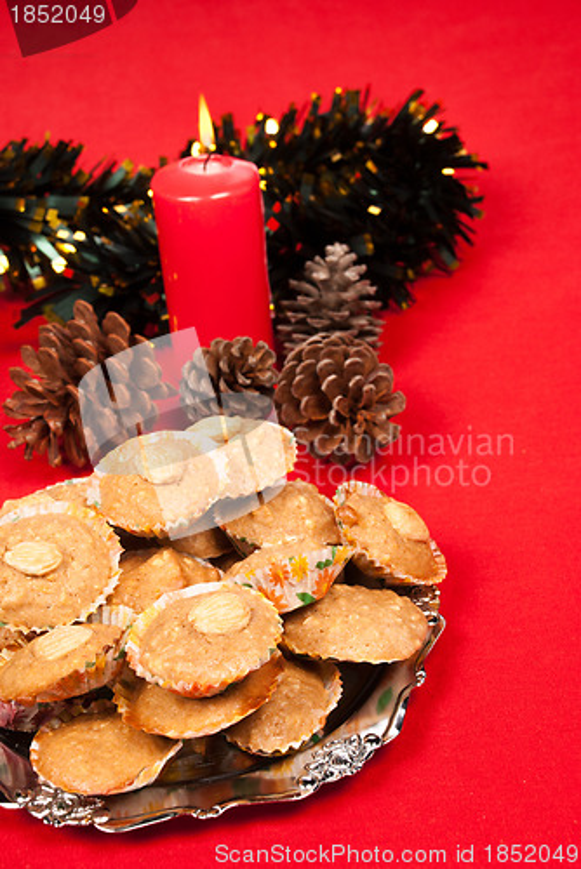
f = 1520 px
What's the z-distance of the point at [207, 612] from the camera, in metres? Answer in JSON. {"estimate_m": 0.63}
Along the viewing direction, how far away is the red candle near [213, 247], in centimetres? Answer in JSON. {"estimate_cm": 82}
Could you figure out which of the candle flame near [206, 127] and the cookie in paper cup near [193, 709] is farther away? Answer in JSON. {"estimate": "candle flame"}
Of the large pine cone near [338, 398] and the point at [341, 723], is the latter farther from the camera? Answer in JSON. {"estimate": false}
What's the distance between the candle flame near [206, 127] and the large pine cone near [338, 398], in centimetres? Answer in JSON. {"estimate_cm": 18}
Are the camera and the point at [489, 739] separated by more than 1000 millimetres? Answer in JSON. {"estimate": false}
